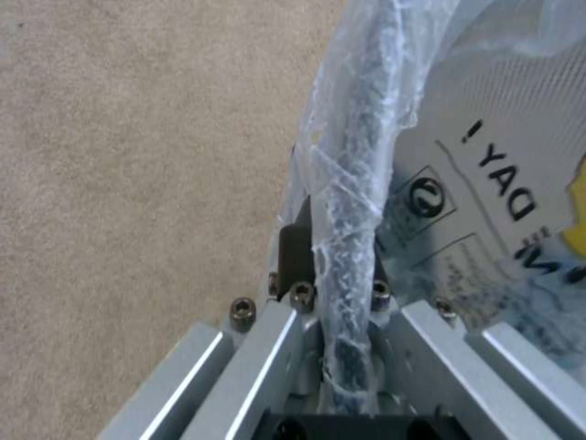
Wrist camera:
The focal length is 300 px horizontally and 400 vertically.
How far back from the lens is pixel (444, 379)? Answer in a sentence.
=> I'd estimate 7.6 centimeters.
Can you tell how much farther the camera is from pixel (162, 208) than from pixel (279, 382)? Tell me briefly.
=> 36.8 centimeters.
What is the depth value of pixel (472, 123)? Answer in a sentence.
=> It's roughly 20.5 centimeters from the lens.
